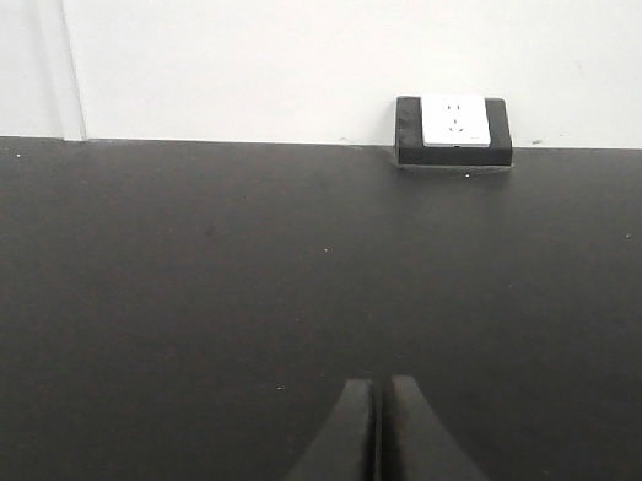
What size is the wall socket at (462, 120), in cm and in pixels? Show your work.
True size ≈ 8.5 cm
Endpoints: (422, 120), (487, 120)
Apparent size = 487 - 422 = 65 px
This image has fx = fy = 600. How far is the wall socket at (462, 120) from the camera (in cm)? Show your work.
Depth = focal length * true size / apparent size = 600 * 8.5 / 65 = 78.5 cm
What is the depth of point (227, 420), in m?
0.340
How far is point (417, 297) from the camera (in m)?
0.472
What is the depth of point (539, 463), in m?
0.320
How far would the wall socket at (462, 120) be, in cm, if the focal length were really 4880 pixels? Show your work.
Depth = focal length * true size / apparent size = 4880 * 8.5 / 65 = 638.2 cm
